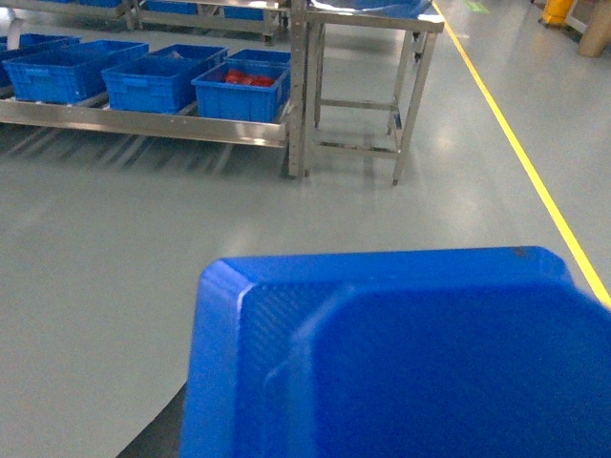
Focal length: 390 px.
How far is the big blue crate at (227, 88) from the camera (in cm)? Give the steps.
Actual size ≈ 38.0 cm
Endpoints: (195, 86), (283, 94)
Size in pixels = √((283 - 195)² + (94 - 86)²) = 88 px
Depth = focal length × actual size / size in pixels = 390 × 38.0 / 88 = 168.4 cm
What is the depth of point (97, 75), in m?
1.883
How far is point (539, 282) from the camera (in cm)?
6.8
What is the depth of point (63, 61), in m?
1.965
